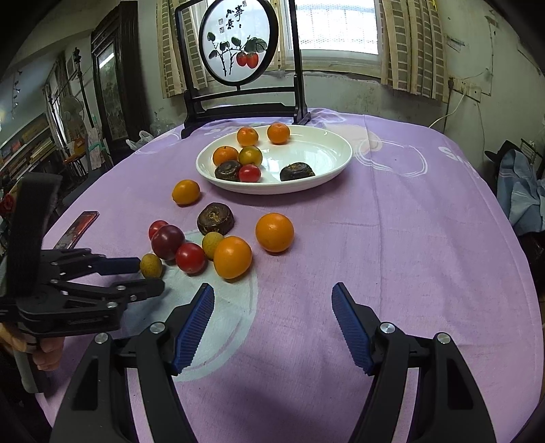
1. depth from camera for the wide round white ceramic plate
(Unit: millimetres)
371 mm.
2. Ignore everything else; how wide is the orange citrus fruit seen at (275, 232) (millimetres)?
37 mm.
